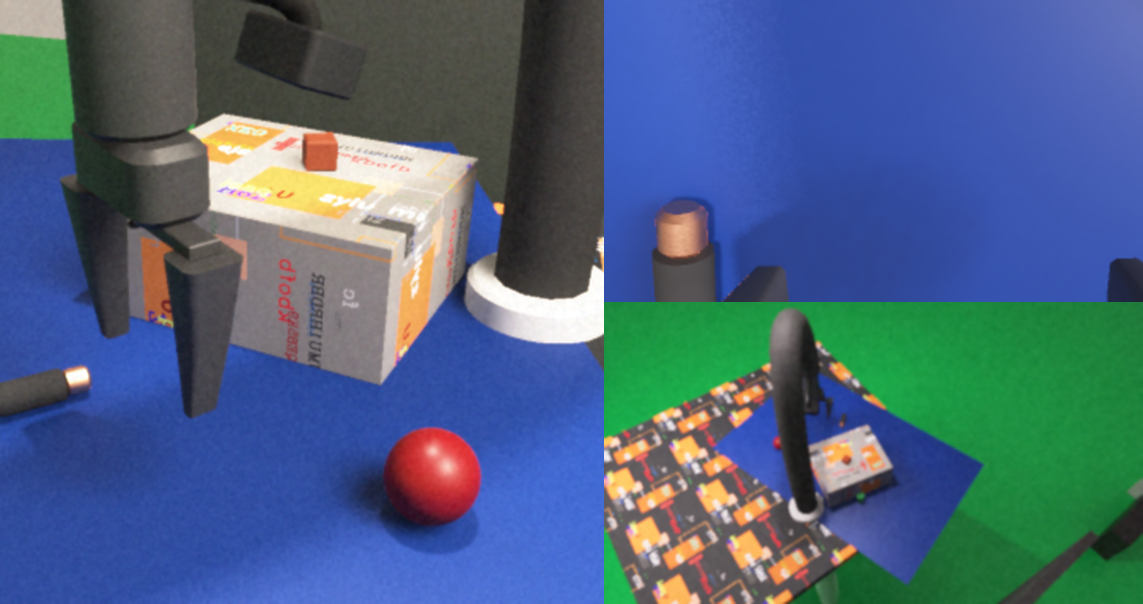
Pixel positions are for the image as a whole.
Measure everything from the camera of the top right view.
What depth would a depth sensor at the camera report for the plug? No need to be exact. 17 cm
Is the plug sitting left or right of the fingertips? Left
